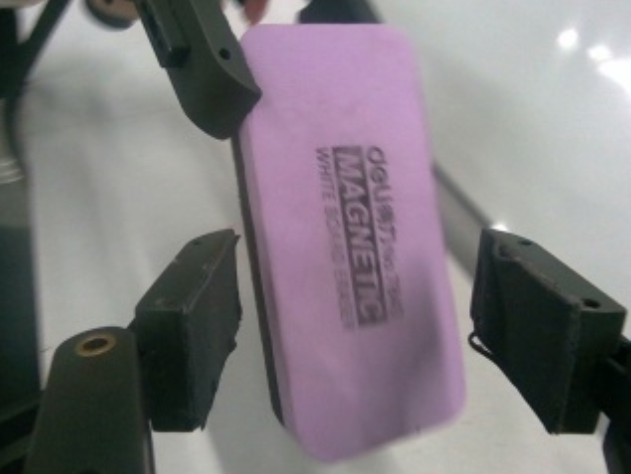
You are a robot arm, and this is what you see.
Please tell me the depth of the surface at 132,355 as seen from the camera. (in centimetres) Leave out the unit.
6.3

If I drew a straight line from the eraser at 349,237 to the surface at 361,90, how long would it be? (in centimetres) Leave out the unit.
3.5

How long would a straight line from the surface at 269,301 to the surface at 395,136 be? (in centimetres) Leave out the unit.
4.9

Depth reading at the eraser at 349,237? (in centimetres) Leave out the unit.
9.7

Which is the more distant of the surface at 251,435 and the surface at 86,146?
surface at 86,146

i need the depth for the surface at 395,136
(in centimetres) Leave out the unit.
10.4

